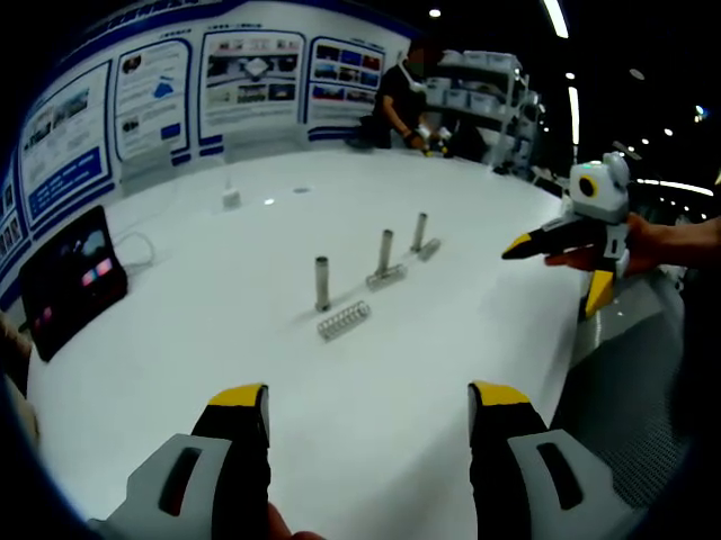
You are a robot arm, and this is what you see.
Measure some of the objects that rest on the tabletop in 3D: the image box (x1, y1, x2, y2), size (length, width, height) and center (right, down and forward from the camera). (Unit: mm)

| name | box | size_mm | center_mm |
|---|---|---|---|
| metal cylinder | [315, 256, 330, 312] | [12, 5, 58] | [-36, 17, 220] |

